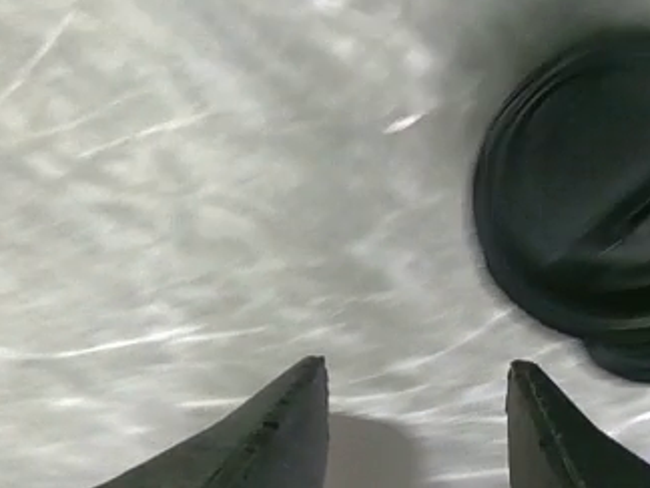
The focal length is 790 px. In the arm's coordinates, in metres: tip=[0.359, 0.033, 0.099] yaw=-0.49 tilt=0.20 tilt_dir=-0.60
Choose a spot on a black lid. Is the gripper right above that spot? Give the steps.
Black lid: at (644, 177)
Going straight down, the gripper lands at: (360, 88)
Gap right in the picture: about 0.074 m
Gap up in the picture: about -0.025 m
Picture right, in the arm's axes = (cos(yaw), sin(yaw)) = (cos(-0.49), sin(-0.49)) = (0.882, -0.471)
Picture up, in the arm's axes = (-sin(yaw), cos(yaw)) = (0.471, 0.882)
Move = gap right * picture right + gap up * picture up = 0.074 * (0.882, -0.471) + (-0.025) * (0.471, 0.882) = (0.053, -0.057) m
Target = tip + move = (0.359, 0.033) + (0.053, -0.057) = (0.412, -0.024) m
Distance to move = sqrt(0.053^2 + (-0.057)^2) = 0.078 m
Lined up (within 0.02 m)? 0.078 >= 0.02, so no
